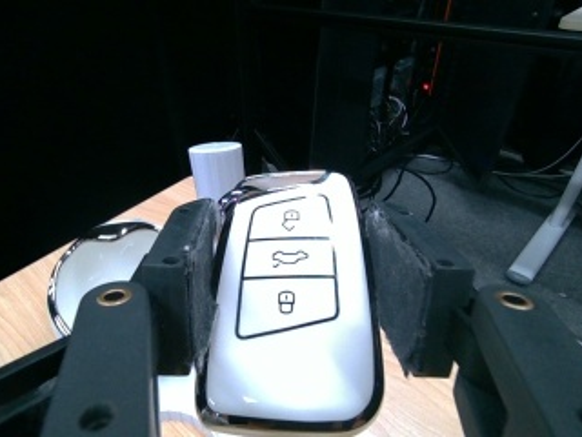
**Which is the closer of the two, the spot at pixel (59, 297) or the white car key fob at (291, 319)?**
The white car key fob at (291, 319).

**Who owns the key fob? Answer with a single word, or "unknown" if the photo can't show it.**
Unknown

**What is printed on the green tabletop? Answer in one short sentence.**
The tabletop isn't green; it is a light wood colour.

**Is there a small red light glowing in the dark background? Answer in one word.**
Yes

